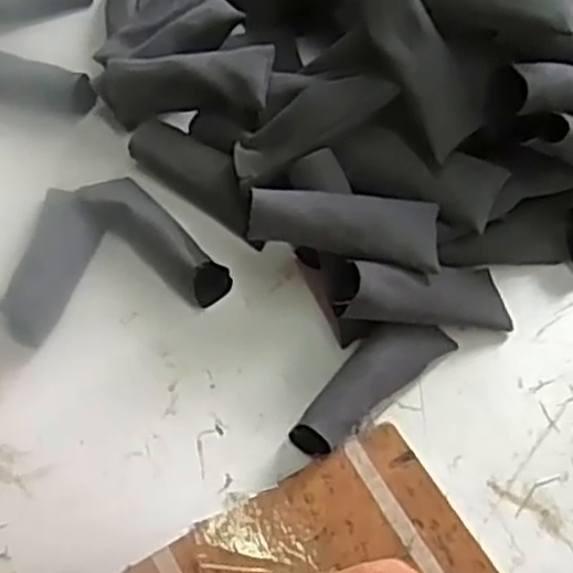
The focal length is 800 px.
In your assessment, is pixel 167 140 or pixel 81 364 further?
pixel 167 140

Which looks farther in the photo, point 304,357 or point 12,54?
point 12,54

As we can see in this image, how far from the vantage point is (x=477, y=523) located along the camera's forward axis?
0.405 m

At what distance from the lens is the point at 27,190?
1.666 feet

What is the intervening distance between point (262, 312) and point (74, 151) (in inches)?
6.76

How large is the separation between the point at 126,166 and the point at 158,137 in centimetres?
3.0

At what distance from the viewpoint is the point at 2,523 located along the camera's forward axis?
1.293 ft

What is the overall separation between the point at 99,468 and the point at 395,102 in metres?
0.253

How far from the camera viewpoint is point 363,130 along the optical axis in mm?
450

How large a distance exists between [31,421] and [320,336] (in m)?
0.166

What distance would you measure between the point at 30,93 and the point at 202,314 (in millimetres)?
212

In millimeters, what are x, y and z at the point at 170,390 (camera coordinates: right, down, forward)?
(-64, 57, 436)

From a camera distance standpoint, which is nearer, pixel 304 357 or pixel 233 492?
pixel 233 492

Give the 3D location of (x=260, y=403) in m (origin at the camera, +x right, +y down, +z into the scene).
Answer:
(-0.015, 0.064, 0.436)

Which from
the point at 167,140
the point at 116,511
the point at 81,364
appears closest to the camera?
the point at 116,511

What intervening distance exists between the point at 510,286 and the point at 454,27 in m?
0.152

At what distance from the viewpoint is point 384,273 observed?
0.423 metres

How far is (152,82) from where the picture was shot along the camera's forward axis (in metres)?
0.498

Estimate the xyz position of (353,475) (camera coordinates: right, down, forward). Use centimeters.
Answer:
(3.4, 9.5, 40.3)

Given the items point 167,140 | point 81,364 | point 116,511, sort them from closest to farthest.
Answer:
1. point 116,511
2. point 81,364
3. point 167,140

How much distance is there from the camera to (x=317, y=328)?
1.518 ft

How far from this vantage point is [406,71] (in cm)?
43.5

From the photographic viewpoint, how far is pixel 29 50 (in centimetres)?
55.9
